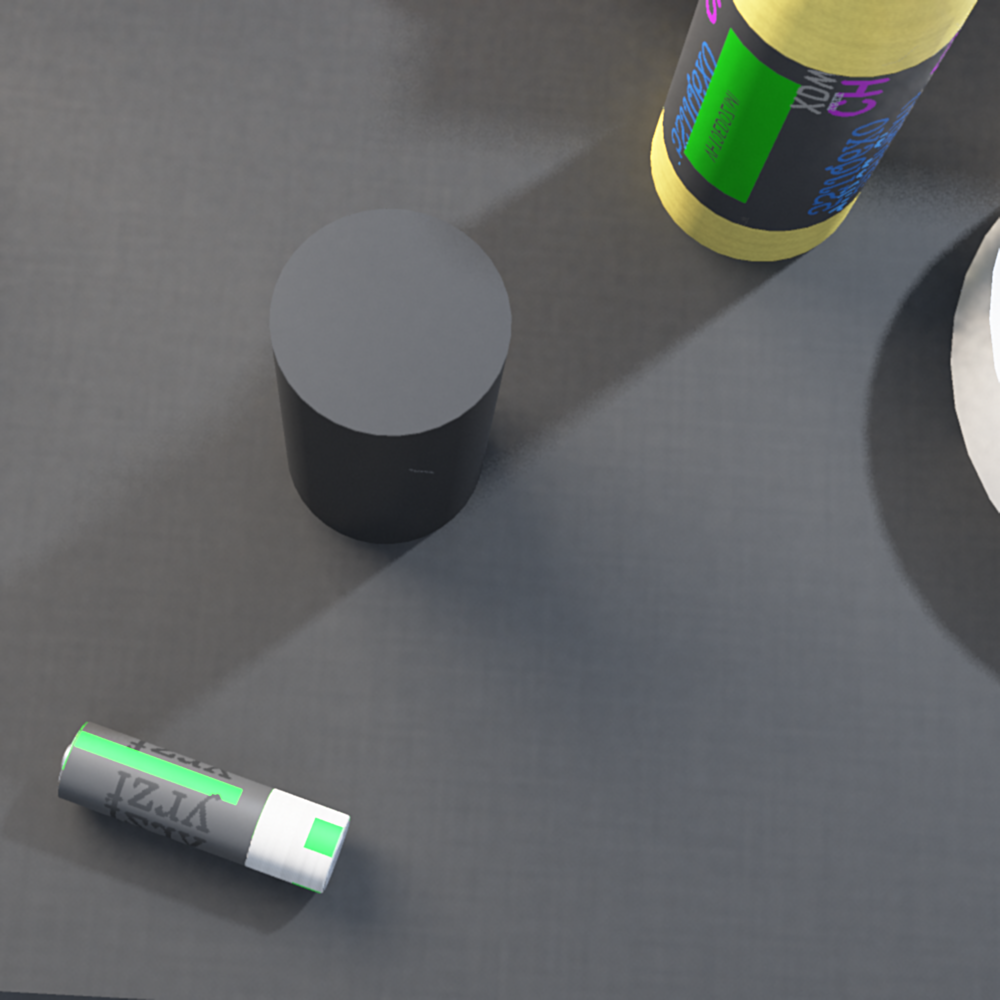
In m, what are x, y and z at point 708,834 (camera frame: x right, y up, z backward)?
(0.038, -0.062, -0.342)

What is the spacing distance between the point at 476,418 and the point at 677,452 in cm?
7.4

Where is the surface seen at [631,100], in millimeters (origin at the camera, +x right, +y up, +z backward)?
(27, 82, -380)

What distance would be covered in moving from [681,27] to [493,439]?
0.099 m

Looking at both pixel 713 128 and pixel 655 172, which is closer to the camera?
pixel 713 128

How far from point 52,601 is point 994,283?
7.32 inches

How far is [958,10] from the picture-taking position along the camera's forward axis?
0.288 meters

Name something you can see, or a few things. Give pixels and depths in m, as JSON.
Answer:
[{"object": "battery", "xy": [202, 806], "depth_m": 0.322}]

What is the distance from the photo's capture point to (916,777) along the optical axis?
1.139 feet

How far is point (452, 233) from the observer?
29.5 cm

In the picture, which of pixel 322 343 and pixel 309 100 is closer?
pixel 322 343

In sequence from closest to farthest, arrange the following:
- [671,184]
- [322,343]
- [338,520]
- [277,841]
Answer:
[322,343], [277,841], [338,520], [671,184]

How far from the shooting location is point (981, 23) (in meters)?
0.391

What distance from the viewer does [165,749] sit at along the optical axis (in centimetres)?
33.0

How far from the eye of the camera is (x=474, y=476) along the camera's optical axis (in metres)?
0.341

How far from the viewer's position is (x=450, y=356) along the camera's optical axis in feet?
0.950

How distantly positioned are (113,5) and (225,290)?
6.6 cm

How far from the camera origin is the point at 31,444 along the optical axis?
0.352 meters
